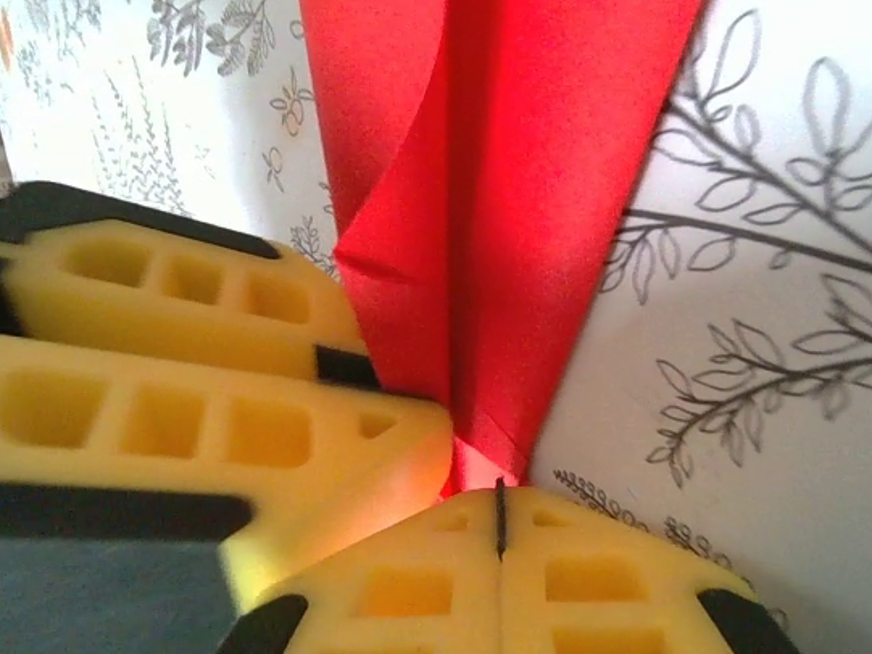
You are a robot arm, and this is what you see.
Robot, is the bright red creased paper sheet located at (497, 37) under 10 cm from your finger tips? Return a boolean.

true

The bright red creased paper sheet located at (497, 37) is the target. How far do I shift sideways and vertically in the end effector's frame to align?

0.1 cm left / 6.6 cm up

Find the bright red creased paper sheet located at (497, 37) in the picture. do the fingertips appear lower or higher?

lower

